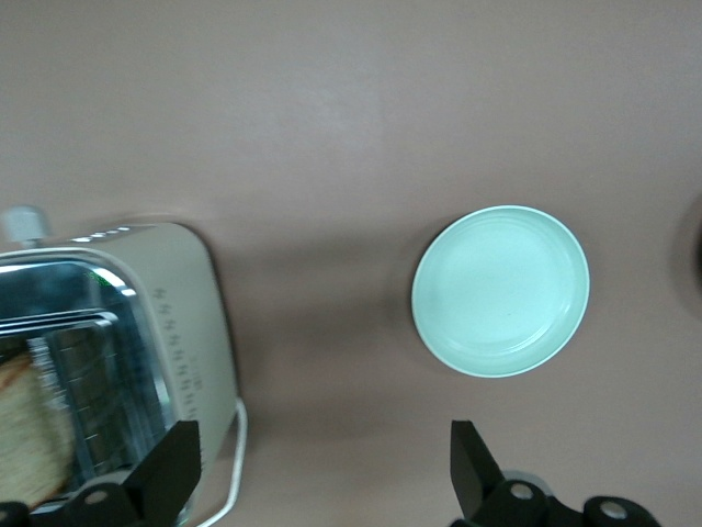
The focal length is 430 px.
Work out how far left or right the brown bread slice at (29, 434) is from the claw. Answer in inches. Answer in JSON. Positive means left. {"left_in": 9.0}
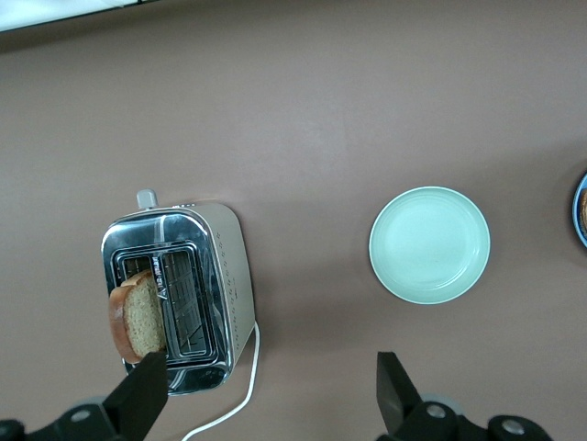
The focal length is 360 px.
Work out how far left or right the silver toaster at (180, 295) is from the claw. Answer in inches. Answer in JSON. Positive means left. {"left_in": 5.7}
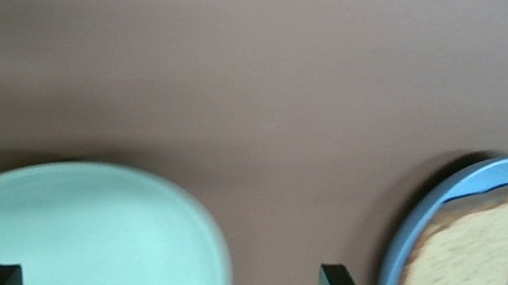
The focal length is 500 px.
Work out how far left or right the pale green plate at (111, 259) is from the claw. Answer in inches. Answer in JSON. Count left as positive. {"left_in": 1.7}
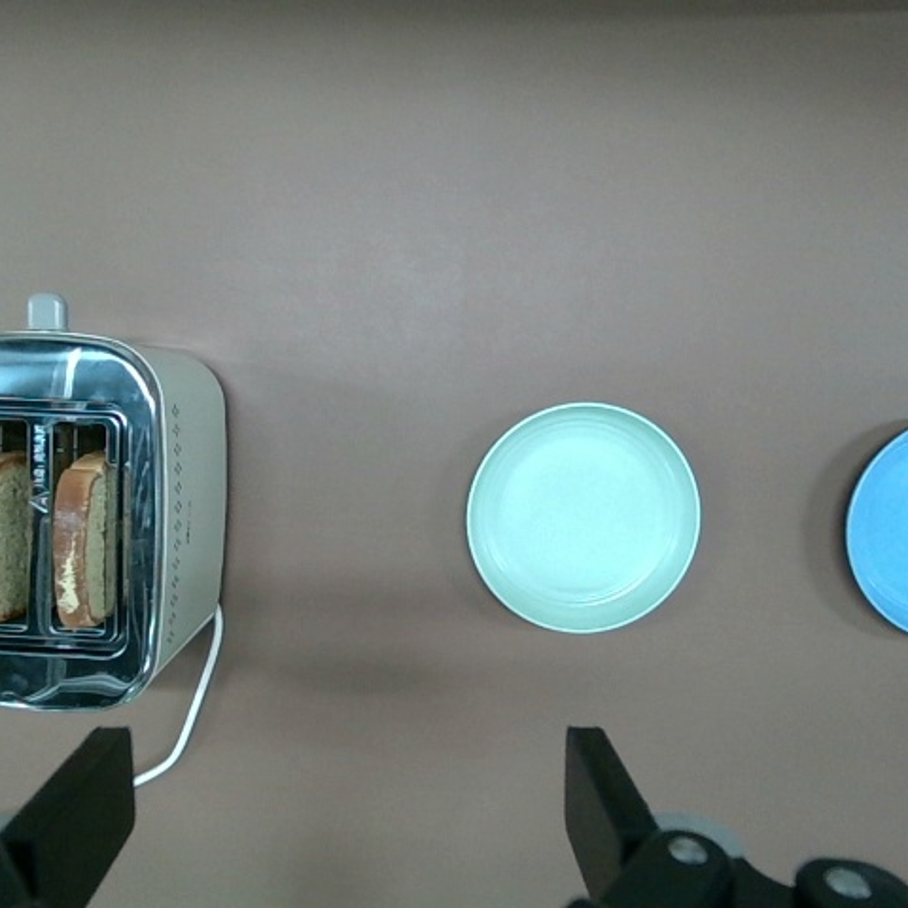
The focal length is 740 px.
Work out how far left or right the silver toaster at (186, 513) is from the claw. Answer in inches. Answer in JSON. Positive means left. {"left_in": 5.6}
